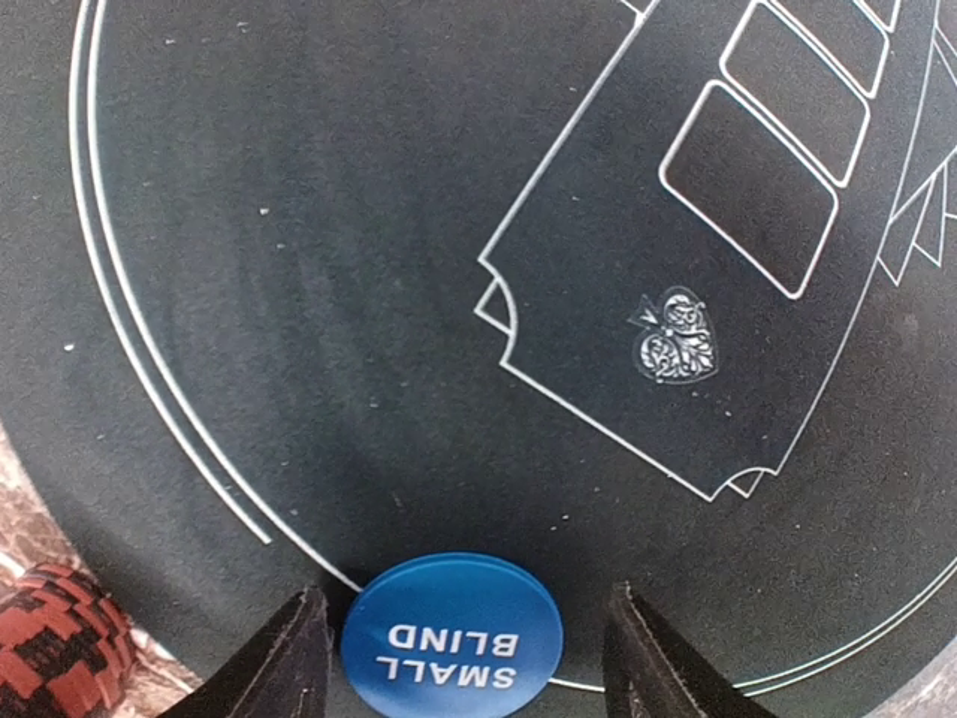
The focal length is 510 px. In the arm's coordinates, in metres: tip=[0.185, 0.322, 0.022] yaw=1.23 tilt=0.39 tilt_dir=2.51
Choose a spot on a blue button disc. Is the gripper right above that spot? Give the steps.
Blue button disc: pixel (453, 634)
Spot straight below the gripper: (466, 617)
Offset right in the picture ≈ -0.003 m
Offset up in the picture ≈ -0.004 m
Picture right, in the arm's axes = (cos(yaw), sin(yaw)) = (cos(1.23), sin(1.23)) = (0.334, 0.942)
Picture up, in the arm's axes = (-sin(yaw), cos(yaw)) = (-0.942, 0.334)
Move = offset right · picture right + offset up · picture up = -0.003 · (0.334, 0.942) + (-0.004) · (-0.942, 0.334) = (0.003, -0.004) m
New position = tip + move = (0.185, 0.322) + (0.003, -0.004) = (0.188, 0.318) m
Length of the move = √(0.003² + (-0.004)²) = 0.005 m
Lined up (within 0.02 m)? 0.005 < 0.02, so yes
